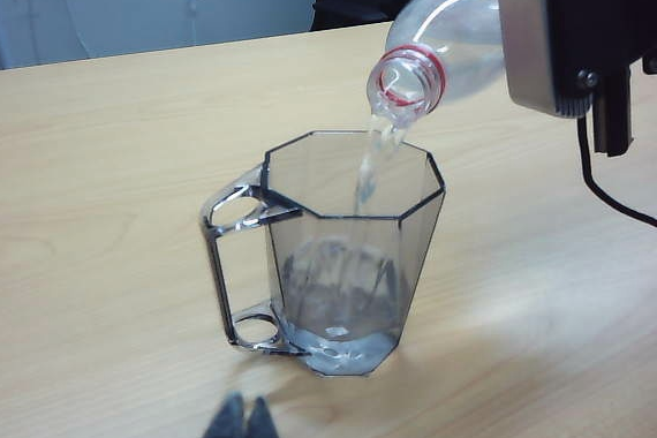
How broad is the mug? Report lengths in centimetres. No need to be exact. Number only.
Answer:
10
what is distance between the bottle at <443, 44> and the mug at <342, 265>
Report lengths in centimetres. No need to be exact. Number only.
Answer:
11
